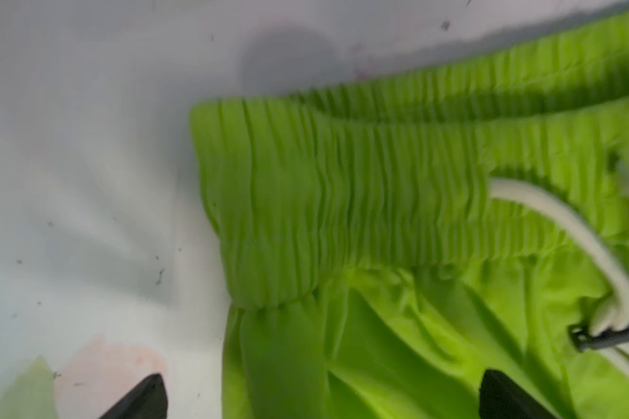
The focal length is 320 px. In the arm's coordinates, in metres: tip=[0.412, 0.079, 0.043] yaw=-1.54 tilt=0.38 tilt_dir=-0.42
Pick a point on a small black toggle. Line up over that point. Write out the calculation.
Small black toggle: at (606, 335)
Where the gripper would land: (310, 346)
Gap right in the image ≈ 0.133 m
Gap up in the image ≈ -0.010 m, after correcting for the viewing angle (in raw pixels, the point is above the landing spot)
Image right, in the arm's axes = (cos(yaw), sin(yaw)) = (cos(-1.54), sin(-1.54)) = (0.031, -1.000)
Image up, in the arm's axes = (-sin(yaw), cos(yaw)) = (1.000, 0.031)
Move = gap right · image right + gap up · image up = 0.133 · (0.031, -1.000) + (-0.010) · (1.000, 0.031) = (-0.006, -0.133) m
New position = tip + move = (0.412, 0.079) + (-0.006, -0.133) = (0.406, -0.054) m
Length of the move = √((-0.006)² + (-0.133)²) = 0.133 m
Lined up before moving (within 0.02 m)? 0.133 ≥ 0.02, so no
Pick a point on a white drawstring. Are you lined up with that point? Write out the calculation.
White drawstring: at (577, 227)
Where the gripper would land: (310, 346)
Gap right in the image ≈ 0.106 m
Gap up in the image ≈ 0.036 m
Image right, in the arm's axes = (cos(yaw), sin(yaw)) = (cos(-1.54), sin(-1.54)) = (0.031, -1.000)
Image up, in the arm's axes = (-sin(yaw), cos(yaw)) = (1.000, 0.031)
Move = gap right · image right + gap up · image up = 0.106 · (0.031, -1.000) + 0.036 · (1.000, 0.031) = (0.039, -0.105) m
New position = tip + move = (0.412, 0.079) + (0.039, -0.105) = (0.451, -0.026) m
Length of the move = √(0.039² + (-0.105)²) = 0.112 m
Lined up (within 0.02 m)? 0.112 ≥ 0.02, so no
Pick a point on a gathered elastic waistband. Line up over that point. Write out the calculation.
Gathered elastic waistband: at (347, 196)
Where the gripper would land: (310, 346)
Gap right in the image ≈ 0.015 m
Gap up in the image ≈ 0.048 m
Image right, in the arm's axes = (cos(yaw), sin(yaw)) = (cos(-1.54), sin(-1.54)) = (0.031, -1.000)
Image up, in the arm's axes = (-sin(yaw), cos(yaw)) = (1.000, 0.031)
Move = gap right · image right + gap up · image up = 0.015 · (0.031, -1.000) + 0.048 · (1.000, 0.031) = (0.048, -0.014) m
New position = tip + move = (0.412, 0.079) + (0.048, -0.014) = (0.460, 0.065) m
Length of the move = √(0.048² + (-0.014)²) = 0.050 m
Lined up before moving (within 0.02 m)? 0.050 ≥ 0.02, so no
